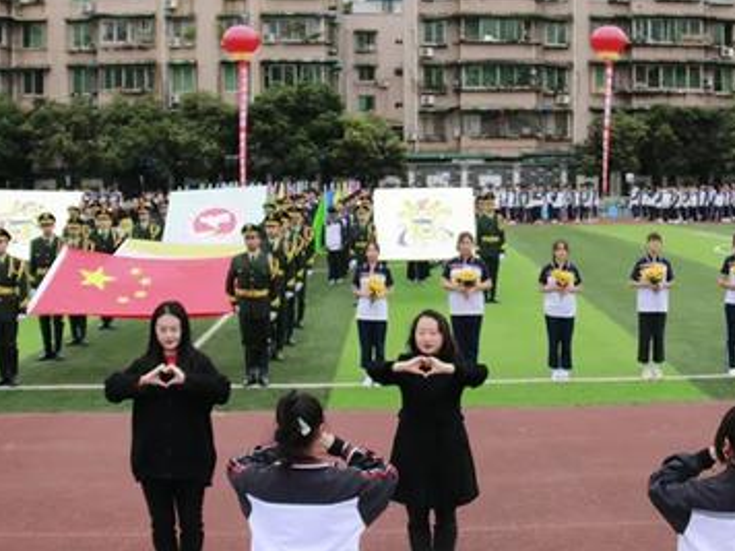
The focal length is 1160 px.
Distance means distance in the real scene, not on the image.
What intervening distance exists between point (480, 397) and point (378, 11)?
68286 millimetres

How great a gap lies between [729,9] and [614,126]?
13.3 m

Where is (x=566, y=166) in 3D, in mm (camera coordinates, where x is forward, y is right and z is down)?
(65436, 11367, -6248)

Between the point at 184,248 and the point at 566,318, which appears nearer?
the point at 566,318

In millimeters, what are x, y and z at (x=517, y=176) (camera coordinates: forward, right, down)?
(65398, 8513, -5638)

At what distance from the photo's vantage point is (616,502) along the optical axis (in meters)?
9.56

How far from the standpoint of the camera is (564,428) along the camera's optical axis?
12263mm

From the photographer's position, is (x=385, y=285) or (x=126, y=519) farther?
(x=385, y=285)

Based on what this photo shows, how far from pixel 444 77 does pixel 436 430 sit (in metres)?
60.6

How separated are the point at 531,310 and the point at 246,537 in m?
13.2

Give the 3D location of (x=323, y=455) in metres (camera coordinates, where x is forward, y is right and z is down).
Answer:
(5.65, -0.21, 0.87)

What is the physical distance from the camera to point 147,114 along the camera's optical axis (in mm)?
60919

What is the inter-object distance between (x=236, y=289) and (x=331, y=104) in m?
46.9

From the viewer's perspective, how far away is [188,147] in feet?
194

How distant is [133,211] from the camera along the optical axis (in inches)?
1187

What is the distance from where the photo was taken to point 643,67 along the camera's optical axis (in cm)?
6693

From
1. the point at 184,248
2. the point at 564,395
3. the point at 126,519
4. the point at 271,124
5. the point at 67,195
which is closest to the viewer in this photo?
the point at 126,519

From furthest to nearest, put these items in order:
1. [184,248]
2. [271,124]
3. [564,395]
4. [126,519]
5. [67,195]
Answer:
1. [271,124]
2. [67,195]
3. [184,248]
4. [564,395]
5. [126,519]

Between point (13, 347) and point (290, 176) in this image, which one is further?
point (290, 176)

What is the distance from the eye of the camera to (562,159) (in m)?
65.6

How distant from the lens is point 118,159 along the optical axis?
59355mm

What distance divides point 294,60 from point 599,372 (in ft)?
176

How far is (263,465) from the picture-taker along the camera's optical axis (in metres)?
5.69
